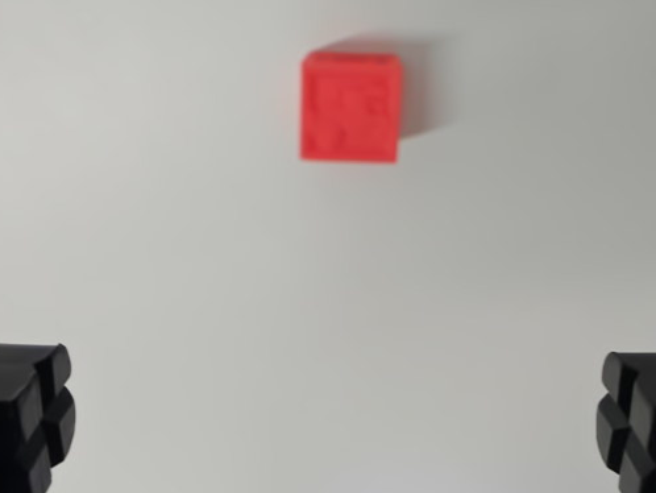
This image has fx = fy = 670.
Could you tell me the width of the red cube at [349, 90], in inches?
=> roughly 2.1 inches
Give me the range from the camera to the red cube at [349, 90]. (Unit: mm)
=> roughly 356 millimetres
